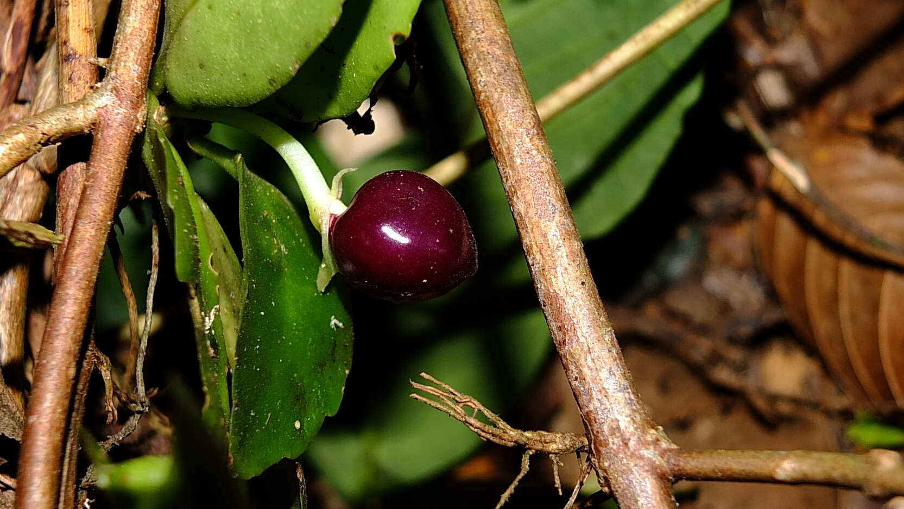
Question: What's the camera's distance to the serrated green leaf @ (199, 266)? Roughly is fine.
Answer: 9 cm from the camera.

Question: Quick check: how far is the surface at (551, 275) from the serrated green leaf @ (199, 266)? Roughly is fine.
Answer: Just about 3 cm.

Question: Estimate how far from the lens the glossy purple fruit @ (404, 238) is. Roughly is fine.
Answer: 9 cm or so.

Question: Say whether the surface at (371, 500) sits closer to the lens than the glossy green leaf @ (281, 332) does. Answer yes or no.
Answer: No

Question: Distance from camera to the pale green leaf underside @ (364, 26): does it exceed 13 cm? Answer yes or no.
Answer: No

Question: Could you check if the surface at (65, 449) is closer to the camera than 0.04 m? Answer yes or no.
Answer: No

